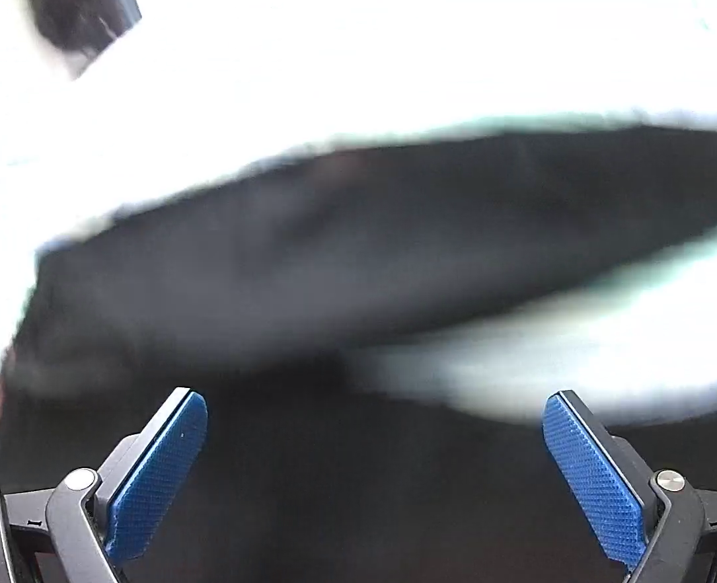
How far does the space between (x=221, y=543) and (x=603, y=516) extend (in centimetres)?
16.5

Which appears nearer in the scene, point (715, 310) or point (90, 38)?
point (715, 310)

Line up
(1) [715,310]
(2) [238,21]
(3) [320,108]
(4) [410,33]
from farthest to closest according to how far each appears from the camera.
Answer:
(2) [238,21] > (4) [410,33] > (3) [320,108] > (1) [715,310]

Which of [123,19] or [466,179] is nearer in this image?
[466,179]

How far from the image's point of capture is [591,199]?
25.5cm

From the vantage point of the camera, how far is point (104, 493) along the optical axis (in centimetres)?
6.7

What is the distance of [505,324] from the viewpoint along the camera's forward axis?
216 mm

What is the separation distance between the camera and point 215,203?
320mm

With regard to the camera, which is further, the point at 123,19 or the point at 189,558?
the point at 123,19

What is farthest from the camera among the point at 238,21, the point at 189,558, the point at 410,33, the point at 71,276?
the point at 238,21

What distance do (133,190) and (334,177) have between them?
0.821 ft

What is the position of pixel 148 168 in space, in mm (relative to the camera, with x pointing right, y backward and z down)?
(-244, -414, -139)

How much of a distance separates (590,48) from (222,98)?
1.819ft

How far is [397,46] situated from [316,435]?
52.9 centimetres

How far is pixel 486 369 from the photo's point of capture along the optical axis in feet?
0.66

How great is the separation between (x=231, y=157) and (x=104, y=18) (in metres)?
2.44

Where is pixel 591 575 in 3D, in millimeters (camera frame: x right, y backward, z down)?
(102, -128, 128)

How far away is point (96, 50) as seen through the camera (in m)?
1.81

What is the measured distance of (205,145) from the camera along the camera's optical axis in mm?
418

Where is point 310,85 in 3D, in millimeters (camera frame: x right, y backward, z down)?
(-61, -462, -254)

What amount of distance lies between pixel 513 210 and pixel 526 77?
0.930ft

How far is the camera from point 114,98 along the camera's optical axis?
22.84 inches

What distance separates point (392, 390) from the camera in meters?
0.20
